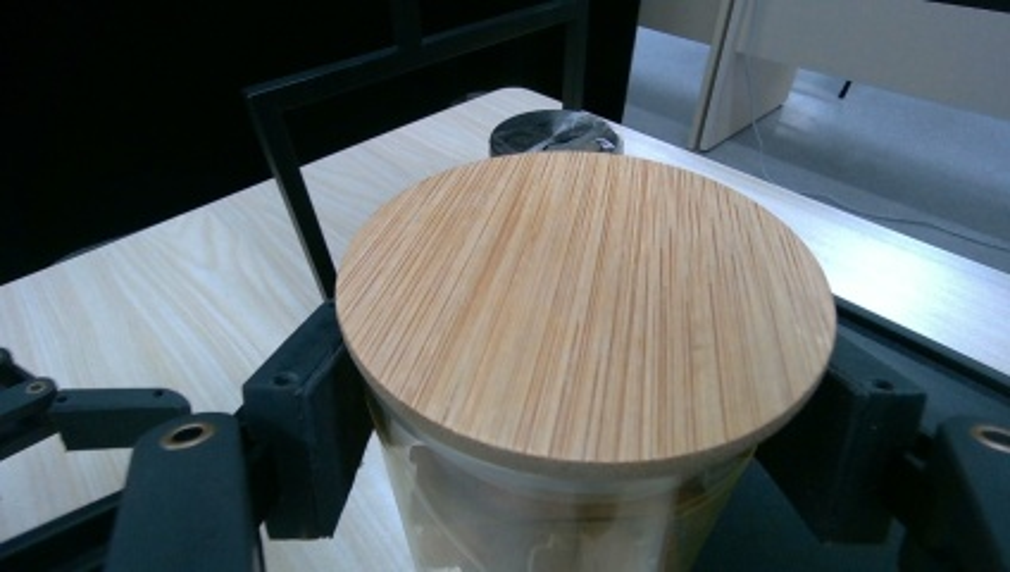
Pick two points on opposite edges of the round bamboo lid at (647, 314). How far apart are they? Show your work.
Real size ≈ 6.2 cm
Opposite edges: (339, 314), (834, 314)
Apparent size = 834 − 339 = 495 px
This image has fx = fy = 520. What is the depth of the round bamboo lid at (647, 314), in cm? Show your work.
Depth = focal length × real size ÷ apparent size = 520 × 6.2 ÷ 495 = 6.5 cm
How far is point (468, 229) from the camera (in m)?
0.08
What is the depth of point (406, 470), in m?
0.07
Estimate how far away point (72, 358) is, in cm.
29.2
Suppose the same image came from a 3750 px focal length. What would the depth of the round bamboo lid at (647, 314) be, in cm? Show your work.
Depth = focal length × real size ÷ apparent size = 3750 × 6.2 ÷ 495 = 47.0 cm
